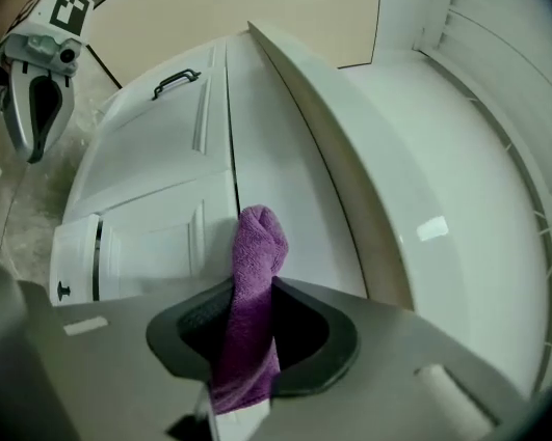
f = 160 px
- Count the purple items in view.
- One
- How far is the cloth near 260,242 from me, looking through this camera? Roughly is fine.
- 11 centimeters
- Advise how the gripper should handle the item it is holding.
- Keep a firm grip on the soft fabric so it doesn't slip out, and keep loose ends from snagging on the handles.
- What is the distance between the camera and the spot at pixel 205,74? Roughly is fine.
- 24 centimeters
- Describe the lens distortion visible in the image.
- Strong fisheye curving
